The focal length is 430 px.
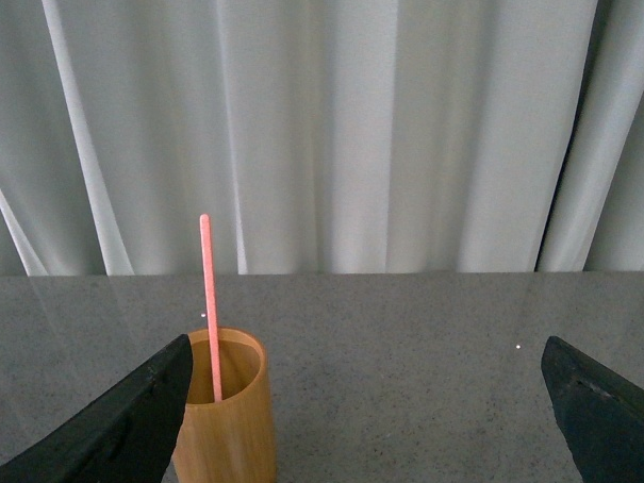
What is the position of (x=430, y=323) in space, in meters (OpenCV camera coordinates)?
(0.138, 0.105, 0.536)

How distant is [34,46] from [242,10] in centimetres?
26.6

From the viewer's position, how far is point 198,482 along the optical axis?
11.78 inches

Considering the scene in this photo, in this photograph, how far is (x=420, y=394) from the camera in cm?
43.7

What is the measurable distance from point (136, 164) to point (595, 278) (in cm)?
67.0

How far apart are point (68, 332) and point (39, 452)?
0.549 meters

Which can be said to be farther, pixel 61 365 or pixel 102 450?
pixel 61 365

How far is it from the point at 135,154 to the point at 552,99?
0.529 m

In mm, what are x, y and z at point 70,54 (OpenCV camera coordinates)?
(-277, -206, 469)

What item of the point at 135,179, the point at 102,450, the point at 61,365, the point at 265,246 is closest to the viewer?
the point at 102,450

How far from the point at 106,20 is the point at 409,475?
55.6 centimetres

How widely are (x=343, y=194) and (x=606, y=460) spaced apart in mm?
525

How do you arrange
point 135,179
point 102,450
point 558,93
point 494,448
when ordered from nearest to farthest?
1. point 102,450
2. point 494,448
3. point 558,93
4. point 135,179

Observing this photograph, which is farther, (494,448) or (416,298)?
(416,298)

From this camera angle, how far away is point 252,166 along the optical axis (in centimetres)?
55.2

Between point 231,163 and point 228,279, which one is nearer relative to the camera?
point 231,163

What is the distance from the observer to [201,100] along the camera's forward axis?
0.546m

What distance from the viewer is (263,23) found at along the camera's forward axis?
47.4cm

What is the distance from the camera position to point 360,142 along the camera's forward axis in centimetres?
54.5

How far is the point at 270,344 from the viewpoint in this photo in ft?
1.663

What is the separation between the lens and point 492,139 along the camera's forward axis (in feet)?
1.797

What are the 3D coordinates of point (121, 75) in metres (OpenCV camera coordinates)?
(-0.235, -0.196, 0.500)

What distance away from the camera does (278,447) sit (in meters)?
0.384
